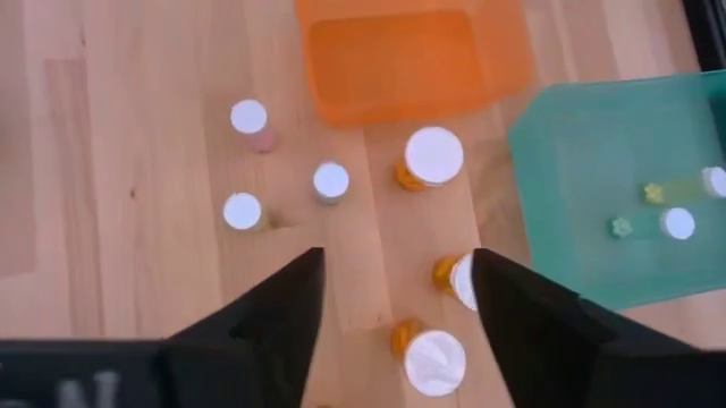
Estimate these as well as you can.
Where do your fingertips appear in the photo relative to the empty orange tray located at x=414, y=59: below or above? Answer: below
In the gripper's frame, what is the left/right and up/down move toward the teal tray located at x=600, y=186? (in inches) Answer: 8.7in to the right / 2.1in down
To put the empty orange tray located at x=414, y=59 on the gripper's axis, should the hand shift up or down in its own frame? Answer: up
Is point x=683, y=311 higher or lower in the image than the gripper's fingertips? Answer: lower
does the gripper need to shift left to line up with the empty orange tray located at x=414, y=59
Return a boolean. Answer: false
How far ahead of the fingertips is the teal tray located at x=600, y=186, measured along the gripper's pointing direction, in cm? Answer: about 24.5cm
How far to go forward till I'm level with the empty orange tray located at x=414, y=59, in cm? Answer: about 28.9cm
